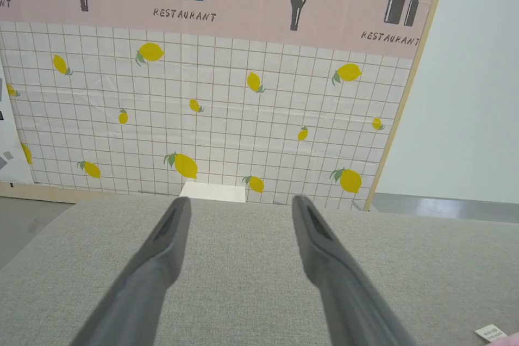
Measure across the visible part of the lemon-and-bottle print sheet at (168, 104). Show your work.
True size ≈ 125.0 cm
Edges: (12, 104), (399, 104)
Apparent size = 399 − 12 = 387 px
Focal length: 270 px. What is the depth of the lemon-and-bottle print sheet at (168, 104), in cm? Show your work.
Distance = focal length × true size ÷ apparent size = 270 × 125.0 ÷ 387 = 87.2 cm
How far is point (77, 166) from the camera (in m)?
0.956
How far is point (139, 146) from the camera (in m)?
0.913
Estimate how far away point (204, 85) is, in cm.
81.6
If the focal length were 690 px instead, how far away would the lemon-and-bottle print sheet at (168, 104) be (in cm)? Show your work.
Distance = focal length × true size ÷ apparent size = 690 × 125.0 ÷ 387 = 222.9 cm
